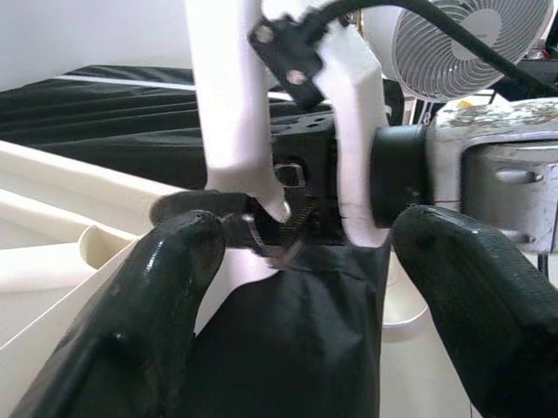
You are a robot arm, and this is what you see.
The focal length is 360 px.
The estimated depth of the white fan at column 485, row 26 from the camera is 48.4 cm.
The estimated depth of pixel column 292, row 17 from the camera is 12.5 cm.
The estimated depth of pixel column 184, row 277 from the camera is 7.4 cm.
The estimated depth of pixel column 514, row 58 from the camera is 52.2 cm.
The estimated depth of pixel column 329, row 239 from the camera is 15.8 cm.
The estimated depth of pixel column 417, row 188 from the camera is 13.2 cm.
